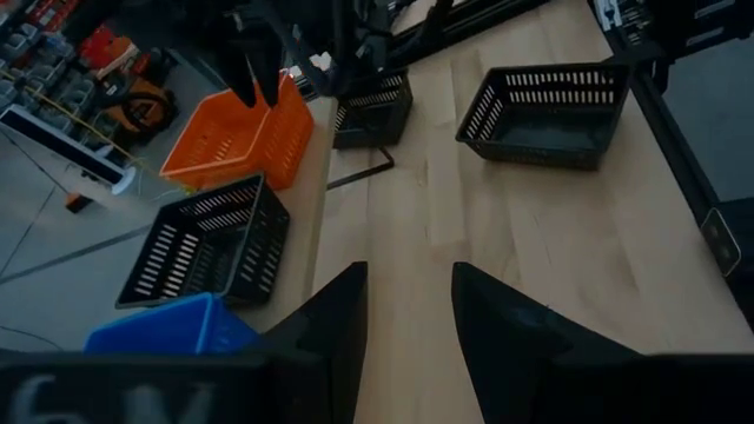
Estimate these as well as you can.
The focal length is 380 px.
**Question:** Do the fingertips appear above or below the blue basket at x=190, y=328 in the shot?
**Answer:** In the shot, the fingertips are above the blue basket at x=190, y=328.

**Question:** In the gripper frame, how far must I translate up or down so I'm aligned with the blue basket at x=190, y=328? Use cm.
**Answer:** Move 12.9 cm down.

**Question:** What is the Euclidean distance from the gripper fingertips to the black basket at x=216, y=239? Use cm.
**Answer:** Close to 35.7 cm.

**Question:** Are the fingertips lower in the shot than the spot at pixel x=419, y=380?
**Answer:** No.

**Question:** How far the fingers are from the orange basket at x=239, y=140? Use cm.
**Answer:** Something like 41.2 cm.

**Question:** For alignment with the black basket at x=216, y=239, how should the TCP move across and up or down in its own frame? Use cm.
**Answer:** Move 18.9 cm to the left and 11.0 cm down.

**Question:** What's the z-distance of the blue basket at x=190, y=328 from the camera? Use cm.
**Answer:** The blue basket at x=190, y=328 sits about 29.7 cm away.

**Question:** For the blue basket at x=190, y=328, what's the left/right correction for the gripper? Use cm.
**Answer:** From here, 15.9 cm to the left.

